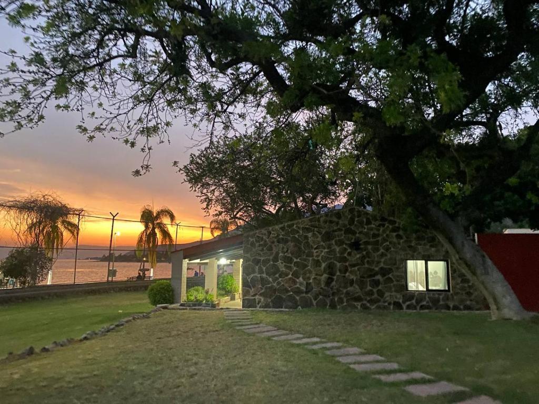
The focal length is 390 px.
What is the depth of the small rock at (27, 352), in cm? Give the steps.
Edges: (20, 356), (34, 347)
Physical size ≈ 29.8 cm
Size in pixels = sqrt((34 - 20)^2 + (356 - 347)^2) = 17 px
Depth = focal length * physical size / size in pixels = 390 * 29.8 / 17 = 683.6 cm
